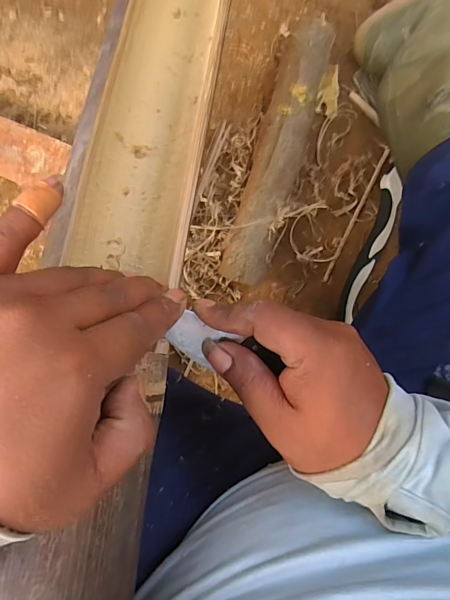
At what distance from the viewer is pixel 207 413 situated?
325 mm

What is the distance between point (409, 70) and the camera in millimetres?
582

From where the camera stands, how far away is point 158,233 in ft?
0.940

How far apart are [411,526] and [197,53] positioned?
36.8 centimetres

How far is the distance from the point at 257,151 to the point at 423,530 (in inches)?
22.34

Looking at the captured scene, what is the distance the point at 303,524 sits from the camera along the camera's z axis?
0.219 m

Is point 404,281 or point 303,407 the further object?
point 404,281

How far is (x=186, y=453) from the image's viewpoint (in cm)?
29.0

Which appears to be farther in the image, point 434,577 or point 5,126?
point 5,126

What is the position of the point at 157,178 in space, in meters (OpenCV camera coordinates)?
(-0.051, -0.092, 0.298)

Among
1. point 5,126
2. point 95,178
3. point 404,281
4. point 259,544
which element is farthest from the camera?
point 5,126

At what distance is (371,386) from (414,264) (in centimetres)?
29.0

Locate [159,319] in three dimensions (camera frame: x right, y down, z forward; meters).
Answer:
(-0.033, 0.010, 0.196)

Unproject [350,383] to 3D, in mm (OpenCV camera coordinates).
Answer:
(64, 42, 200)

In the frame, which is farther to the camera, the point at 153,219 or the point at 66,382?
the point at 153,219

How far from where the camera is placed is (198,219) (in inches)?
26.07

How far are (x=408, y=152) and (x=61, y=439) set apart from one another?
1.864 feet

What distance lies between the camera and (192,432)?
30.5 centimetres

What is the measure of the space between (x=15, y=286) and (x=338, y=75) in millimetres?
707

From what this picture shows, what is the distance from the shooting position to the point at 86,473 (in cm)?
14.8

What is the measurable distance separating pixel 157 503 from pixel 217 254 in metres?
0.448

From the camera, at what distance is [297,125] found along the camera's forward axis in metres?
0.606

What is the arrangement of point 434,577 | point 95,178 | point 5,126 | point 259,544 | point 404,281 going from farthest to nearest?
point 5,126, point 404,281, point 95,178, point 259,544, point 434,577
